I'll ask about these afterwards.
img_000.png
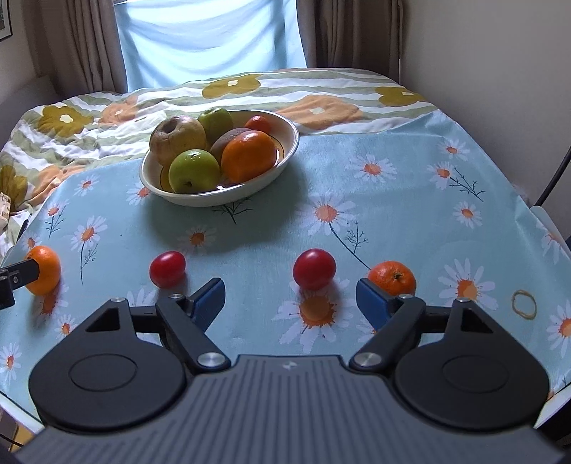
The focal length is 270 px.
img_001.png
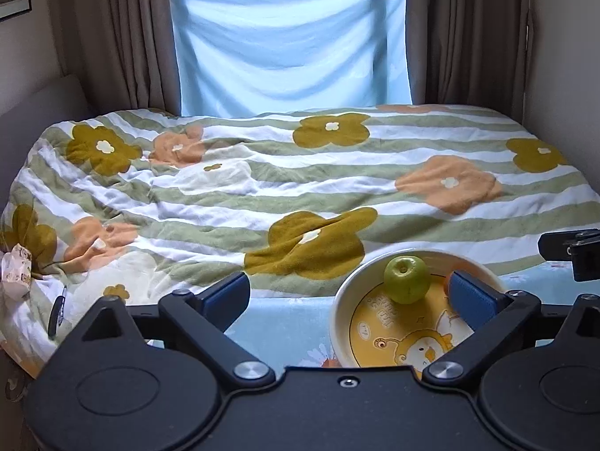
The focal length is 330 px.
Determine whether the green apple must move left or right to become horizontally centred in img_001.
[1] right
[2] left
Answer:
[2] left
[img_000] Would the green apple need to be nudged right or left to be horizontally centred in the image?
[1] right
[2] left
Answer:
[1] right
